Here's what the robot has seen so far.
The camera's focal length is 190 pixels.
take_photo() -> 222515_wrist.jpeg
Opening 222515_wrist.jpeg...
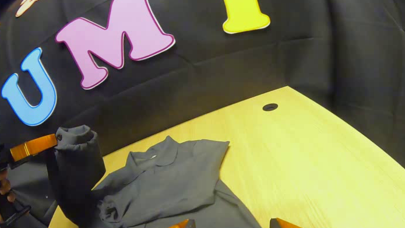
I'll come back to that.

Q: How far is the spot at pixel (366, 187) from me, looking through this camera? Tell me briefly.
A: Roughly 20.3 centimetres from the viewpoint.
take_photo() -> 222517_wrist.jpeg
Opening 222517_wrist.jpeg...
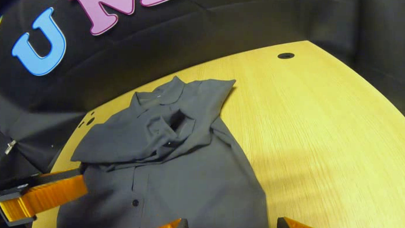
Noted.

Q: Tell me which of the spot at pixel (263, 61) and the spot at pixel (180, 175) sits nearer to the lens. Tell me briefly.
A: The spot at pixel (180, 175) sits closer.
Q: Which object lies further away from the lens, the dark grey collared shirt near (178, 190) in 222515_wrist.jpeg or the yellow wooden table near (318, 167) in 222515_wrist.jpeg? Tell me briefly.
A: It would be the dark grey collared shirt.
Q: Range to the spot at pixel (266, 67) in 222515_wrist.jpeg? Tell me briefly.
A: Depth: 64.6 centimetres.
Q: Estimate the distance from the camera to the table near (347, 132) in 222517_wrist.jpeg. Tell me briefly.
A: Close to 23.2 centimetres.
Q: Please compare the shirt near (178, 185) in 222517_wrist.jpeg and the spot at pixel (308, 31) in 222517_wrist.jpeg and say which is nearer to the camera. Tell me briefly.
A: The closer one is the shirt near (178, 185) in 222517_wrist.jpeg.
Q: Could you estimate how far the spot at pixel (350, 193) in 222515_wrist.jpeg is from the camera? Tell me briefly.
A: It's 21.4 centimetres away.
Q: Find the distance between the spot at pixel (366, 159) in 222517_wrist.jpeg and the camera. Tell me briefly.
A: 18.1 centimetres.
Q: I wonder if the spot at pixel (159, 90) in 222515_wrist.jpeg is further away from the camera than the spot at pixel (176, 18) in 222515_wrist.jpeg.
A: Yes
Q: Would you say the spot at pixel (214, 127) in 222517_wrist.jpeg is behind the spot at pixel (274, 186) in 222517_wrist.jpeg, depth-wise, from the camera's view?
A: Yes
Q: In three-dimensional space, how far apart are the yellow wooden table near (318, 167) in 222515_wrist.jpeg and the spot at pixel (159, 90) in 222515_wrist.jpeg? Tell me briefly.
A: Just about 55.7 centimetres.
